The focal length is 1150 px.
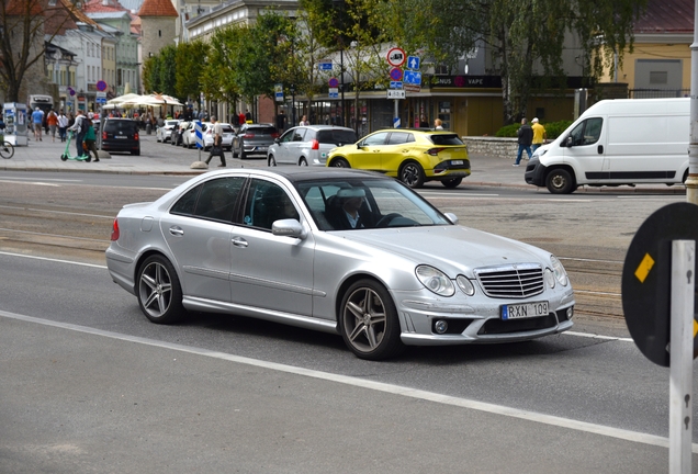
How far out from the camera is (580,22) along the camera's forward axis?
150 ft

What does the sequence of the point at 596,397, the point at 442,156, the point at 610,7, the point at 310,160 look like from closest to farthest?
the point at 596,397
the point at 442,156
the point at 310,160
the point at 610,7

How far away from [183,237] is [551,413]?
13.6 ft

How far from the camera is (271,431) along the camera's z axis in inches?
250

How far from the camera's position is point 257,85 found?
72.4 metres

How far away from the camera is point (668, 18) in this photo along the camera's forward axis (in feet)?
186

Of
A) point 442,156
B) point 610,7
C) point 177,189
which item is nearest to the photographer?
point 177,189

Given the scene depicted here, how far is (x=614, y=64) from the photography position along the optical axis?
50.8m

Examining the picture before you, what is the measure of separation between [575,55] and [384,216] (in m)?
53.2

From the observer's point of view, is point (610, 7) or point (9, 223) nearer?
point (9, 223)

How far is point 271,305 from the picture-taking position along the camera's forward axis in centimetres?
903

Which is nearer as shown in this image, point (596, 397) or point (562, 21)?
point (596, 397)

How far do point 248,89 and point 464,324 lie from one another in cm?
6593

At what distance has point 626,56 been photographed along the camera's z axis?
56.3 m

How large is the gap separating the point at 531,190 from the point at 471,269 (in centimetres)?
2343

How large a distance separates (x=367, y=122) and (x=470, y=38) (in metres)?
15.7

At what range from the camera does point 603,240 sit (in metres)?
17.2

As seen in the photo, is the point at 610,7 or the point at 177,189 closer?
the point at 177,189

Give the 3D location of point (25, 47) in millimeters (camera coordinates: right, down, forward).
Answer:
(-18417, -10788, 65250)

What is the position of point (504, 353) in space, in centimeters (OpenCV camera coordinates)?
(117, 88, 862)

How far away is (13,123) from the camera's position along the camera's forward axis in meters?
53.3

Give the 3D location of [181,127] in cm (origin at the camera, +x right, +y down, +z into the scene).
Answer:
(-970, -633, 6638)

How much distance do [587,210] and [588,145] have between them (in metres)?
6.04
